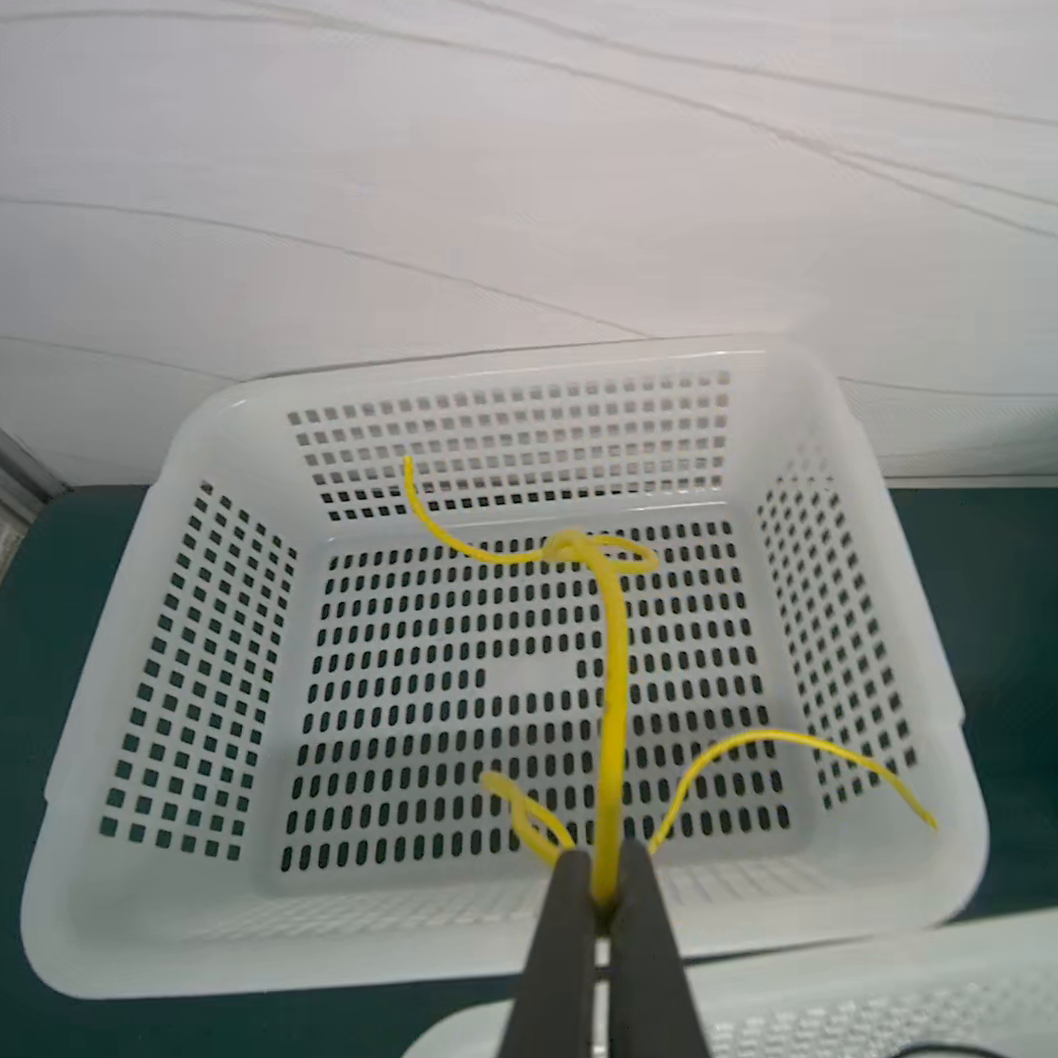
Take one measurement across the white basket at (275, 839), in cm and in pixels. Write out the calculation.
Actual size ≈ 35.0 cm
Opposite edges: (73, 704), (932, 622)
Apparent size = √((932 - 73)² + (704 - 622)²) = 863 px
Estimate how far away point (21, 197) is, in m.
0.30
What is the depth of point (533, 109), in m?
0.26
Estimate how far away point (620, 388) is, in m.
0.37
